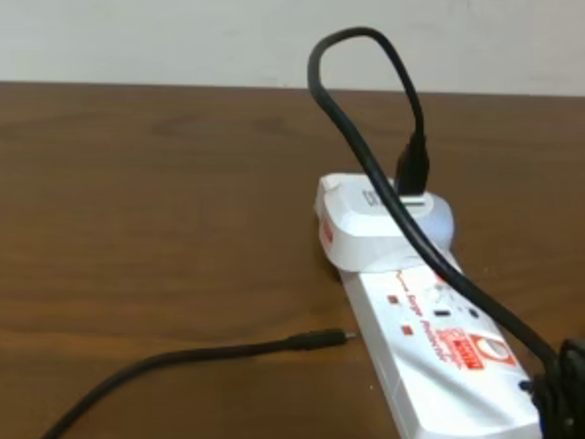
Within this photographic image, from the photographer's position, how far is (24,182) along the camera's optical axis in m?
0.432

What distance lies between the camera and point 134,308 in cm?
34.5

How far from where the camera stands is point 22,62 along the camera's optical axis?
1.822ft

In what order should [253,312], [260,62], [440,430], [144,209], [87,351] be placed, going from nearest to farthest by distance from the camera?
[440,430]
[87,351]
[253,312]
[144,209]
[260,62]

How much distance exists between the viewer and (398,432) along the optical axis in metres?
0.303

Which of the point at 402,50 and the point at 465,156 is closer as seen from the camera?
the point at 465,156

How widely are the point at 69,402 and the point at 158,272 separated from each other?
0.332ft

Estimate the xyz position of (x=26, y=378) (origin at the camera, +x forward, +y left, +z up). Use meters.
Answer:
(0.295, 0.127, -0.076)

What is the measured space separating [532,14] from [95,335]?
50.7 cm

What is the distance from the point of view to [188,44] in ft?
1.889

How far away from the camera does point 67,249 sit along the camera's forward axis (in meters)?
0.377

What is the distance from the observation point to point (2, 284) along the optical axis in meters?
0.345

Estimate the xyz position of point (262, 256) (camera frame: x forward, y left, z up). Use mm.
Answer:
(396, 20, -23)

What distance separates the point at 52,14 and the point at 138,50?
8.3 centimetres

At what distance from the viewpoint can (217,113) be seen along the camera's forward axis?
21.93 inches

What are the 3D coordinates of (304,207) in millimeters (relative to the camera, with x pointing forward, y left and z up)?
(449, -6, 9)

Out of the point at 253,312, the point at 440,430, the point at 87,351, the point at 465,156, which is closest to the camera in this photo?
the point at 440,430

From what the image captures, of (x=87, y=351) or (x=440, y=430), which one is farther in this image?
(x=87, y=351)

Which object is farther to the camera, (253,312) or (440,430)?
(253,312)

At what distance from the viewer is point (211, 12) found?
564mm

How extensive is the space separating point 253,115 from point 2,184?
0.738 feet

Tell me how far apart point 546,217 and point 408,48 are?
22.5 cm

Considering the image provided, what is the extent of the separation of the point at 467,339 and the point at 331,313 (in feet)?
0.244
